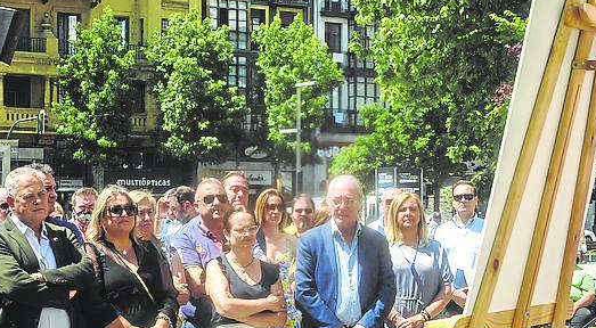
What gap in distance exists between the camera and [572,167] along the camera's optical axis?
14.9 ft

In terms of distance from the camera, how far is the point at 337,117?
259 ft

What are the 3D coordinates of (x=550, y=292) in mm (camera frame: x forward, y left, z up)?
(4583, -879, -445)

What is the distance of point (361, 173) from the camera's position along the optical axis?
60912 millimetres

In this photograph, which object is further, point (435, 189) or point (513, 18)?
point (435, 189)

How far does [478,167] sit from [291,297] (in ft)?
114

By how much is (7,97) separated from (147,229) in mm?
54709

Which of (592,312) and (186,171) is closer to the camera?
(592,312)

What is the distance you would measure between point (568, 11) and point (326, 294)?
13.6 feet

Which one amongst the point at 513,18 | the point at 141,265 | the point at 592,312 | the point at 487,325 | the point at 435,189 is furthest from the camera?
the point at 435,189

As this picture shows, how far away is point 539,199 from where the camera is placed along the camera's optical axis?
430 cm

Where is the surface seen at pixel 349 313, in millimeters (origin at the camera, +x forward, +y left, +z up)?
(8028, -312, -911)

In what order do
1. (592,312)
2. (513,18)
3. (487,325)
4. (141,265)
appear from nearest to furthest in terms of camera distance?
1. (487,325)
2. (141,265)
3. (592,312)
4. (513,18)

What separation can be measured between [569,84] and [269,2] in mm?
69057

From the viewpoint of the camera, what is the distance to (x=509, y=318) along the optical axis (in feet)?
14.0

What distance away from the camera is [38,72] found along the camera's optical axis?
61747mm

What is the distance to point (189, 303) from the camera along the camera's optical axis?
8.93m

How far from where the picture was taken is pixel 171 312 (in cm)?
764

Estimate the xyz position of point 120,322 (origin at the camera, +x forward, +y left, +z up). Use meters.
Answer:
(7.33, 0.99, -0.88)

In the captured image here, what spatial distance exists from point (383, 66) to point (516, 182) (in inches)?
1093

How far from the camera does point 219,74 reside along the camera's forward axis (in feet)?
202

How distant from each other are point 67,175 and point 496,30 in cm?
3874
